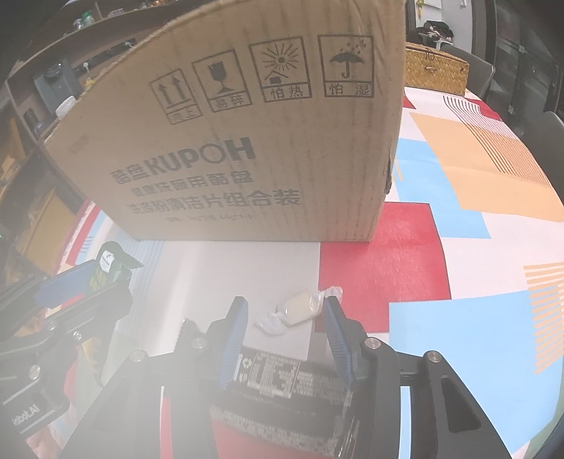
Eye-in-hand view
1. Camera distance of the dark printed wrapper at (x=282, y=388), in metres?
0.099 m
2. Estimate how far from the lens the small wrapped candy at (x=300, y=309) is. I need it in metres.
0.127 m
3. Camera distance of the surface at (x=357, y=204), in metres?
0.113 m
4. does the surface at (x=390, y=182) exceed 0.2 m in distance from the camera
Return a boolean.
false
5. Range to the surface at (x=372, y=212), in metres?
0.116 m
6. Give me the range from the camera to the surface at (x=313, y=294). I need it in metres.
0.131 m
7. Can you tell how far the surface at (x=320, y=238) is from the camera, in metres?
0.152 m
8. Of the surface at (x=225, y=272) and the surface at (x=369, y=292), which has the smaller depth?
the surface at (x=369, y=292)
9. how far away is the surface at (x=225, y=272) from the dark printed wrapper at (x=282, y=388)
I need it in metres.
0.094 m
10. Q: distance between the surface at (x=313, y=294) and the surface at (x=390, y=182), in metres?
0.079 m
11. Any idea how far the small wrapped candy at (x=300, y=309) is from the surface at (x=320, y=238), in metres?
0.052 m
